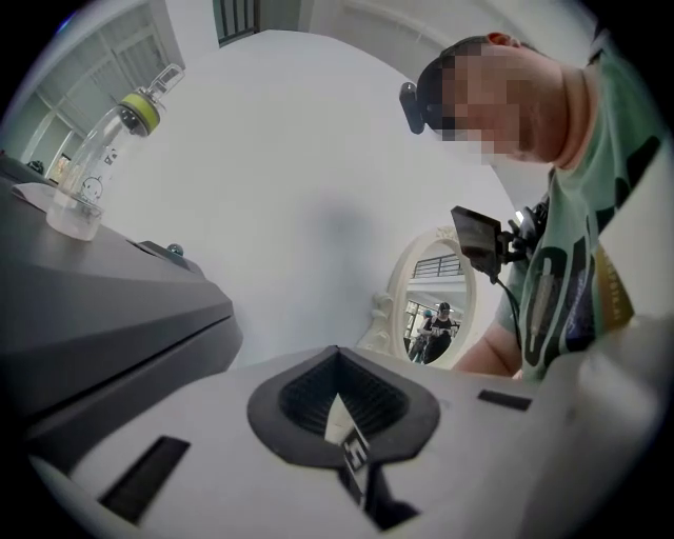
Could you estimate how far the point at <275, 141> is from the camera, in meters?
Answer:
Roughly 0.514 m.
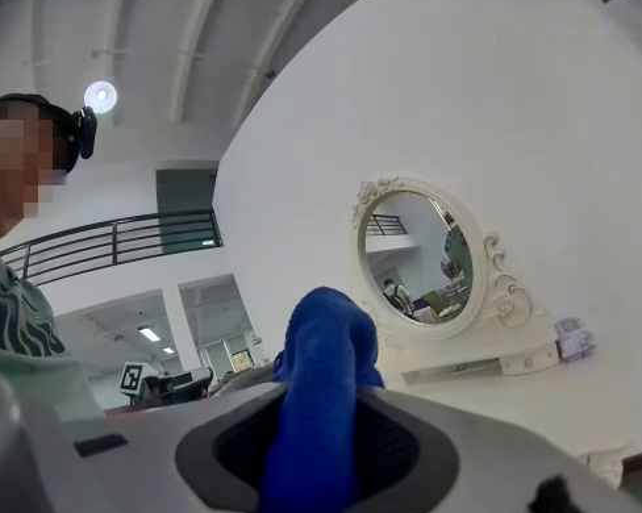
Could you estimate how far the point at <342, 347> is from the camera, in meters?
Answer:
Roughly 0.087 m.
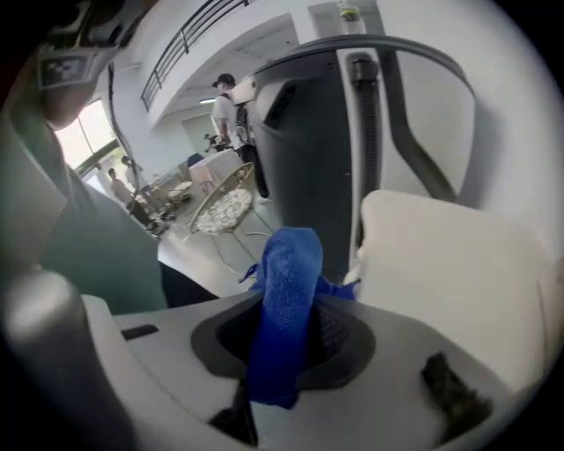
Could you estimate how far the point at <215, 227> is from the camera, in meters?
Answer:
Roughly 0.691 m.
